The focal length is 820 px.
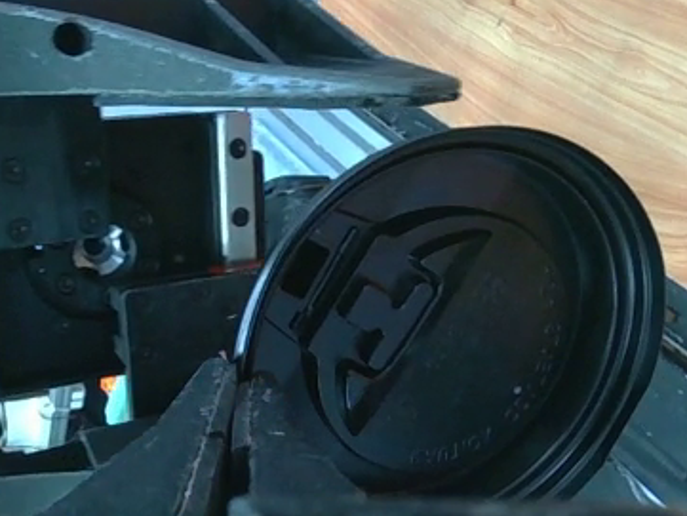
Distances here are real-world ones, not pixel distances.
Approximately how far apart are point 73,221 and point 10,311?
3.2 centimetres

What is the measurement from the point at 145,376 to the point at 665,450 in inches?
11.61

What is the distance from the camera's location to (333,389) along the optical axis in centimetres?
16.3

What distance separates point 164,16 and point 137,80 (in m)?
0.04

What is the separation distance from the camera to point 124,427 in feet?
0.72

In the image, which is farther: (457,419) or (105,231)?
(105,231)

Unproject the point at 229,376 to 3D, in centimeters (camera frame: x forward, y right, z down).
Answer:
(13.3, -1.9, 1.9)

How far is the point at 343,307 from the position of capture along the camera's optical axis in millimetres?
160

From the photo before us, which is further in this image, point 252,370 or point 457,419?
point 457,419

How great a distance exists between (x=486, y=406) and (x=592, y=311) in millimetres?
30

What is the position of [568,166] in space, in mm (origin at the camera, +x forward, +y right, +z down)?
(161, 42, -17)

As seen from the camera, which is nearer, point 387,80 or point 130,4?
point 387,80

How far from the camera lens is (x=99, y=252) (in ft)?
0.74

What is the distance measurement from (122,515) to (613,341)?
0.13 m

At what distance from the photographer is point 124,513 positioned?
77 mm

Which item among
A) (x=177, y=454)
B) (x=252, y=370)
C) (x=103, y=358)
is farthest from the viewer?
(x=103, y=358)

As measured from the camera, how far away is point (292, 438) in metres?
0.10

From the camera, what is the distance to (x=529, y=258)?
0.17 meters

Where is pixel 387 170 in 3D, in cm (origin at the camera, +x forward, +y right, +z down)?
(15.6, 0.8, -1.6)

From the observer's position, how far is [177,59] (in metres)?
0.17

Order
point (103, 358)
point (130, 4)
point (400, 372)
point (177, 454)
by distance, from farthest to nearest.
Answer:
point (103, 358) → point (130, 4) → point (400, 372) → point (177, 454)

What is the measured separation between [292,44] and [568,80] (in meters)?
0.30

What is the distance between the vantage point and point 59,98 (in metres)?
0.20
